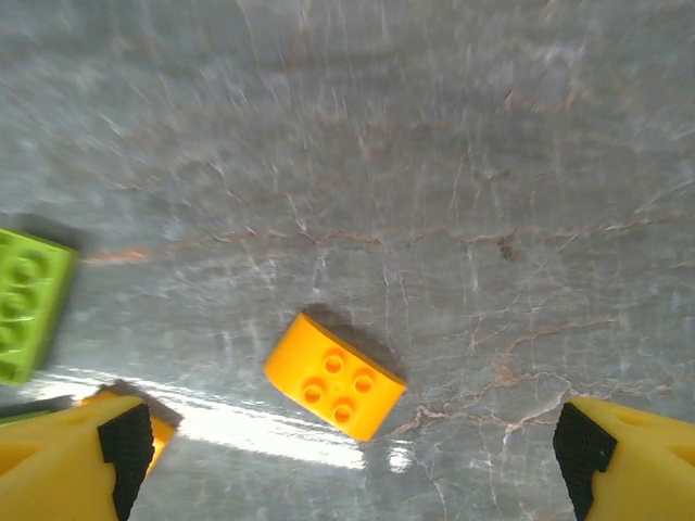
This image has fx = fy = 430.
**Question:** What lateral offset do the fingertips have to make up to be aligned with the orange lego at [312, 366]? (in millimeters) Format: JSON Count right as positive.
**Answer:** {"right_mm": -18}

**Question:** How far is the green brick at [35, 265] displaced sideways from the gripper fingers? (in millimeters) Format: JSON Count right as positive.
**Answer:** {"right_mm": -140}

**Question:** Still short of the orange lego at [312, 366] after the jaws advance 200 millimetres straight ahead? Format: JSON
**Answer:** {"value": false}

**Question:** How far ahead of the fingertips, along the gripper's axis, is the green brick at [35, 265]? (in millimeters) Format: JSON
**Answer:** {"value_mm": 96}

